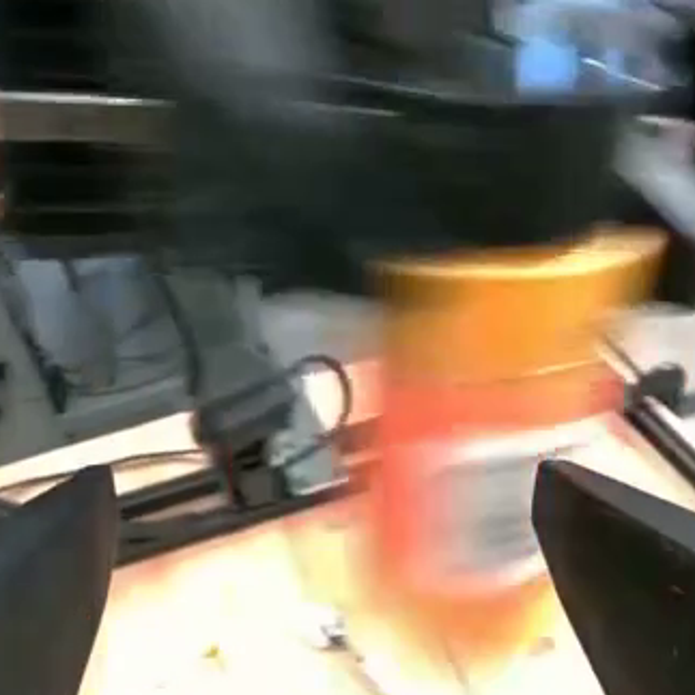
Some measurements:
> How far are you from the jar seen at (506, 431)? Measure from the fingertips. A rough figure will do.
That's about 4 centimetres.
